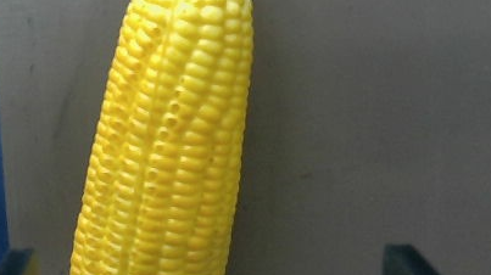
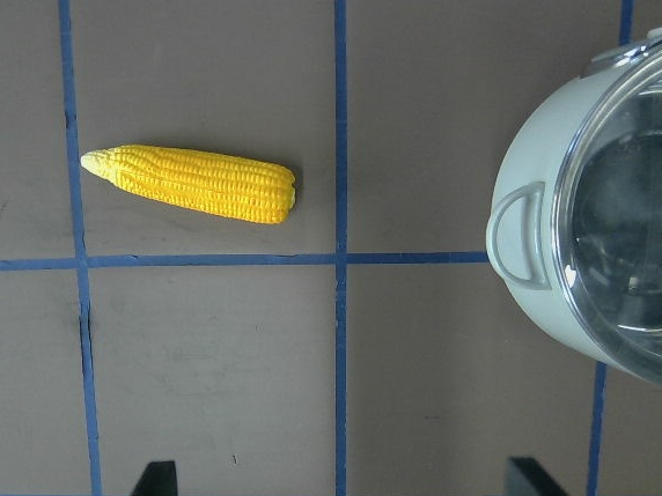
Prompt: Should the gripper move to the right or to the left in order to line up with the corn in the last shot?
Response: left

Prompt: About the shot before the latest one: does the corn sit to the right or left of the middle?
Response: left

